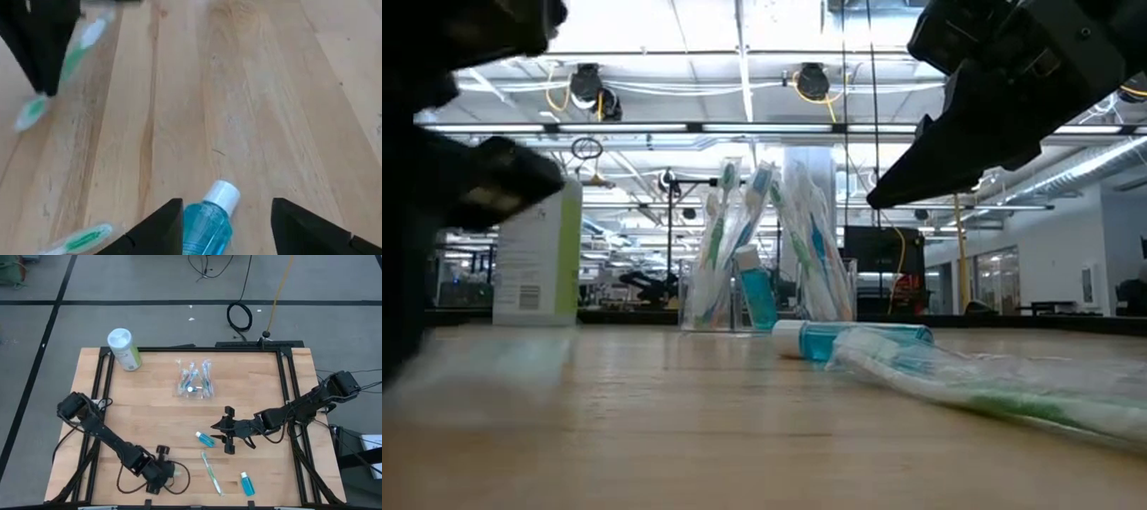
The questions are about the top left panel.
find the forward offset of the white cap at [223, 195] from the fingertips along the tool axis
0.084 m ahead.
